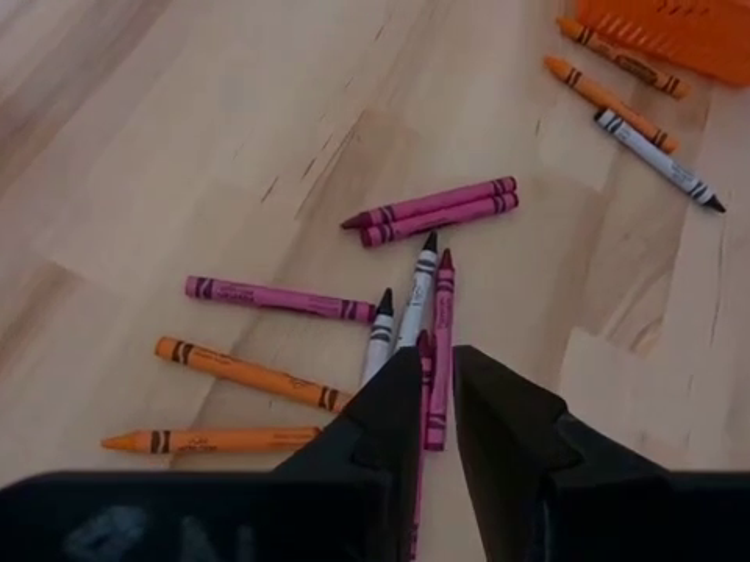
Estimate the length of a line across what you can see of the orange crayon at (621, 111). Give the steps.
Physical span: about 9.2 cm
Endpoints: (544, 58), (675, 149)
Span in the image = sqrt((675 - 544)^2 + (149 - 58)^2) = 160 px
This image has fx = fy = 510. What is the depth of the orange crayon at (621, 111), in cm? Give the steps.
Depth = focal length * physical span / span in the image = 510 * 9.2 / 160 = 29.3 cm
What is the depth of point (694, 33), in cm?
28.8
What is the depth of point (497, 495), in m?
0.076
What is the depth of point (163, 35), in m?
0.246
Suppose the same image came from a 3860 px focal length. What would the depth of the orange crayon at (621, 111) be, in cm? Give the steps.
Depth = focal length * physical span / span in the image = 3860 * 9.2 / 160 = 221.9 cm
